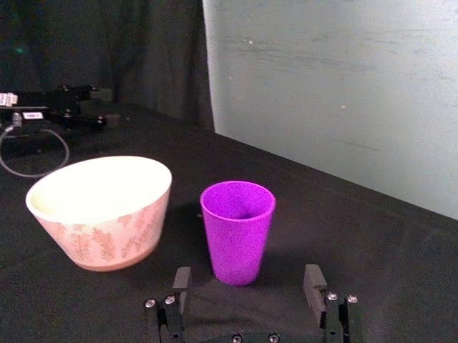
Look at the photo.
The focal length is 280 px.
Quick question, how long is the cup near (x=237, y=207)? ~9.9 centimetres
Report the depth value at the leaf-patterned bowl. ~33.4 centimetres
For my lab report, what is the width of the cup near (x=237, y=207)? ~5.3 centimetres
